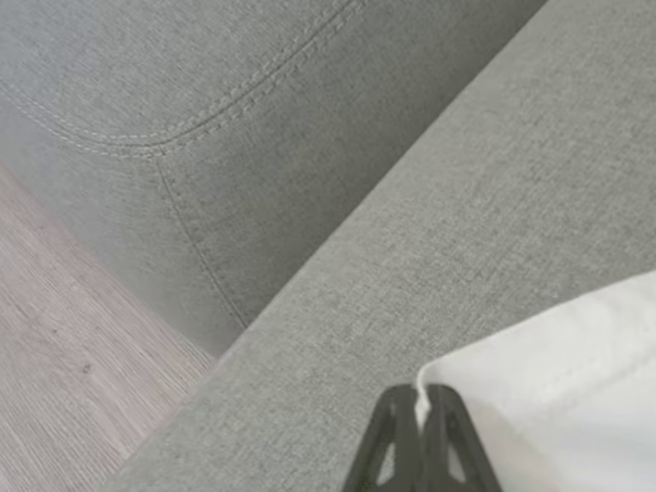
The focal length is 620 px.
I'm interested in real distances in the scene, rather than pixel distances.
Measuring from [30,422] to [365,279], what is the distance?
60.7 centimetres

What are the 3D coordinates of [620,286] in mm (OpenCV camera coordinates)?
(70, 9, 139)

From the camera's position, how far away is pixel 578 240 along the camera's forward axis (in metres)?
0.158

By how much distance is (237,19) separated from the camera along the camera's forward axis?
1.015ft

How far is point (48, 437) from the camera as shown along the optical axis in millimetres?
649

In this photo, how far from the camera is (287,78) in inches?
11.93

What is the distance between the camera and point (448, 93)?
1.105 feet

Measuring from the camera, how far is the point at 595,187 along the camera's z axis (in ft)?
0.544

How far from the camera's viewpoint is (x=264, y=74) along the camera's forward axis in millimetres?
302

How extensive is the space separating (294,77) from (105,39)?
3.78 inches

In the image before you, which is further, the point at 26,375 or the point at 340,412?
the point at 26,375

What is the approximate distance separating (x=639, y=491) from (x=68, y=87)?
0.316m

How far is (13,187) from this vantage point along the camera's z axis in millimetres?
877

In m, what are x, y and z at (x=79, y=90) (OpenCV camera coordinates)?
(-0.118, -0.073, 0.330)

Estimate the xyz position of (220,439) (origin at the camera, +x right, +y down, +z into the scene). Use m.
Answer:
(-0.031, 0.056, 0.176)

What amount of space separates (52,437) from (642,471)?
655mm

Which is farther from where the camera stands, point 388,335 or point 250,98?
point 250,98

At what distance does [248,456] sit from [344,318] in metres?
0.048

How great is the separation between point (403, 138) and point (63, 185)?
18.3cm

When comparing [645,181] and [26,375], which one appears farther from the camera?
[26,375]

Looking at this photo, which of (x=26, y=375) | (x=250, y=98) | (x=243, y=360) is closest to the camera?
(x=243, y=360)

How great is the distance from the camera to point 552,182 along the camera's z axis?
6.84 inches

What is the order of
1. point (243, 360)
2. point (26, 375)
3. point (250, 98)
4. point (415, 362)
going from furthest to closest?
point (26, 375), point (250, 98), point (243, 360), point (415, 362)
